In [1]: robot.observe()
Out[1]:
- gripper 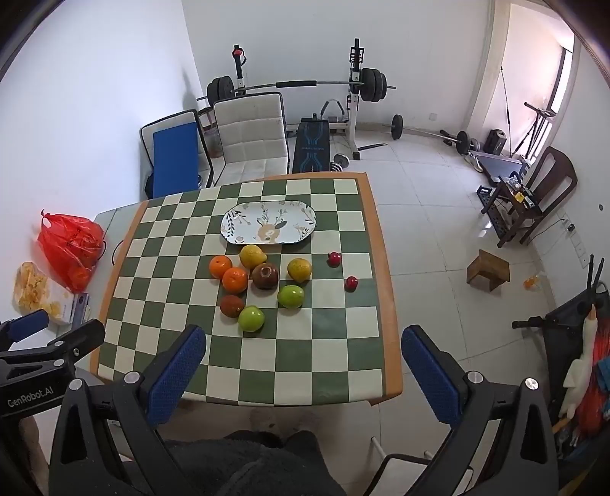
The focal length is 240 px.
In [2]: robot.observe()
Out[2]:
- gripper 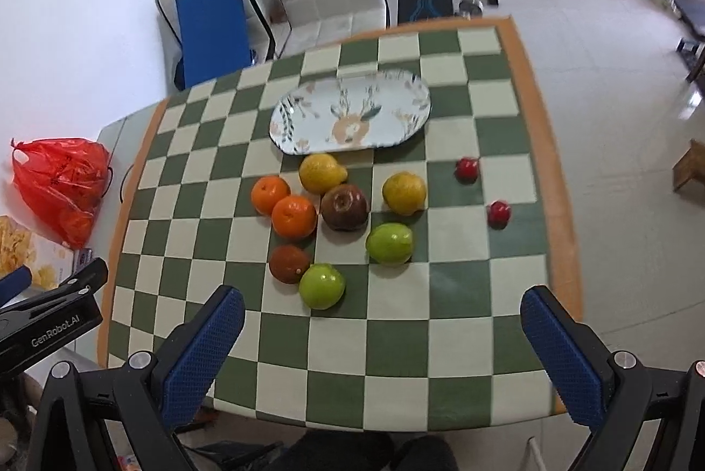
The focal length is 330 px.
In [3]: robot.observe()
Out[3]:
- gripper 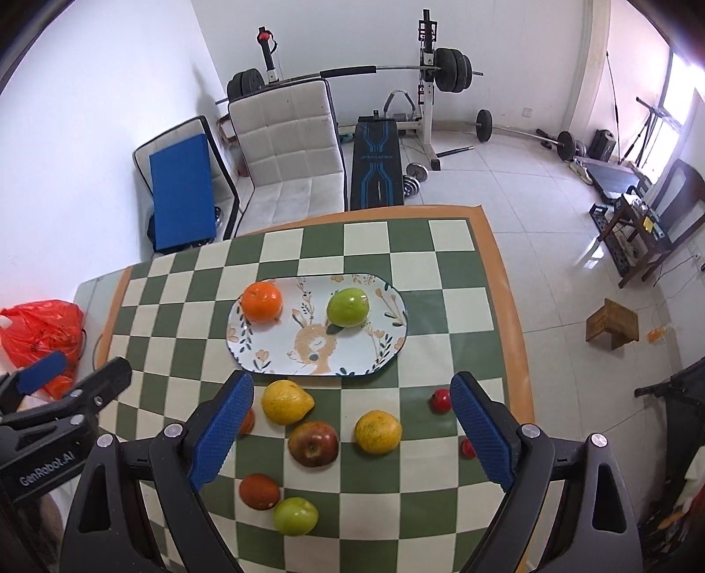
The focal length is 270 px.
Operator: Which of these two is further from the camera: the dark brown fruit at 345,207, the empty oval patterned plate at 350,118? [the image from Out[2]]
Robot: The empty oval patterned plate is deeper.
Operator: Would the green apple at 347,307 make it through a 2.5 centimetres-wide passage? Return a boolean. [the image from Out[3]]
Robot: false
